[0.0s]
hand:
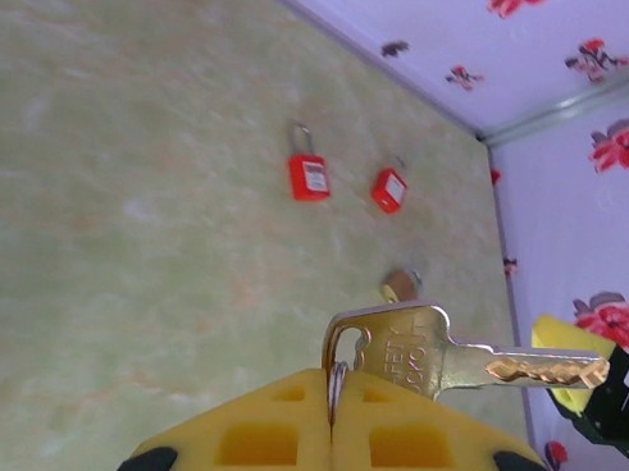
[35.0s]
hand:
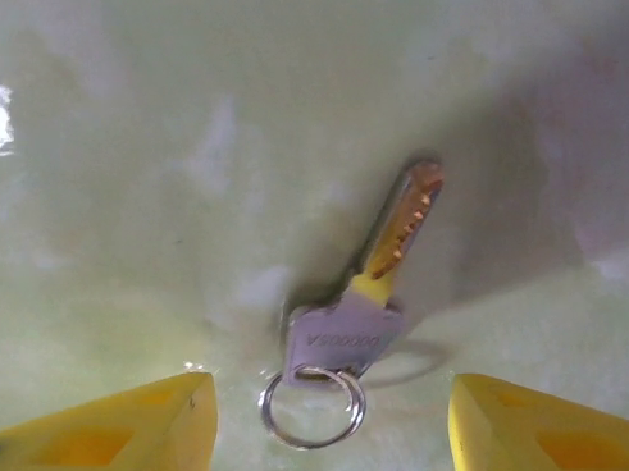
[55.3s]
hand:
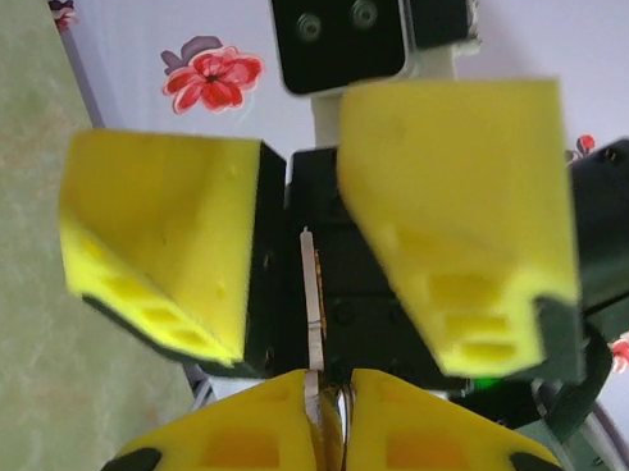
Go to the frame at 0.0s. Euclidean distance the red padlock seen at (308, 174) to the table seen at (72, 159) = 22.8 cm
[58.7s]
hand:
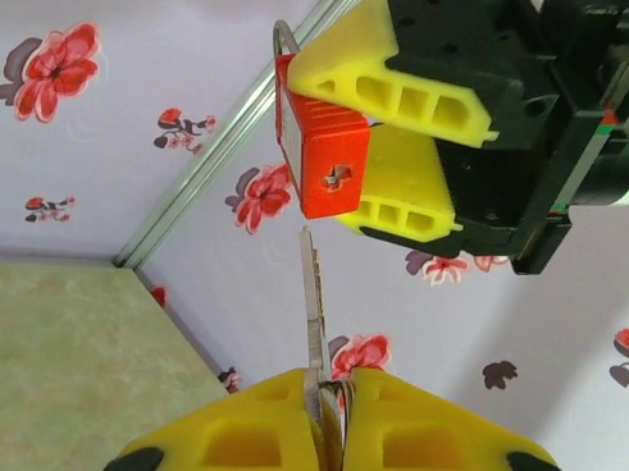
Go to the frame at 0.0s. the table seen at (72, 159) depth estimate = 37.6 cm
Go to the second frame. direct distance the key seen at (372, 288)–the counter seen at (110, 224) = 4.5 cm
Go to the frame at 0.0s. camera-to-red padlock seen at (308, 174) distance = 52.3 cm
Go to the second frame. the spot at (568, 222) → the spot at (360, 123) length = 4.9 cm
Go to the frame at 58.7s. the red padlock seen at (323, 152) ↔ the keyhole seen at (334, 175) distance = 1.1 cm
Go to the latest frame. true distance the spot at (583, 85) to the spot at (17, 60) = 50.0 cm
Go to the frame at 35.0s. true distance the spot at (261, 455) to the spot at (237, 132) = 8.4 cm
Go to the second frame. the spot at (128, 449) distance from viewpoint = 6.6 cm
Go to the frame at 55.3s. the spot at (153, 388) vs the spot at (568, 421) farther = the spot at (153, 388)
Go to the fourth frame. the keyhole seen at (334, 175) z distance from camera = 16.2 cm
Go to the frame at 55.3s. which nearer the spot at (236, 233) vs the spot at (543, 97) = the spot at (543, 97)
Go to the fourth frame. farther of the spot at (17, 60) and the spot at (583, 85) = the spot at (17, 60)
